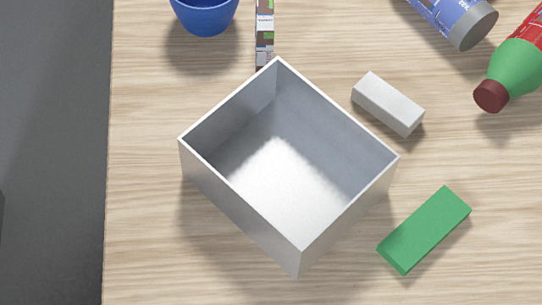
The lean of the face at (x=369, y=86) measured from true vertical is 90 deg.
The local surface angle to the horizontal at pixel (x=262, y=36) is 89 deg.
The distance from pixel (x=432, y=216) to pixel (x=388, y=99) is 0.117 m.
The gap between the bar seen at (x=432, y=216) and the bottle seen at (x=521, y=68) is 0.088 m.
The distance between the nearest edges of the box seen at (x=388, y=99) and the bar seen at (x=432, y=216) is 0.059 m.
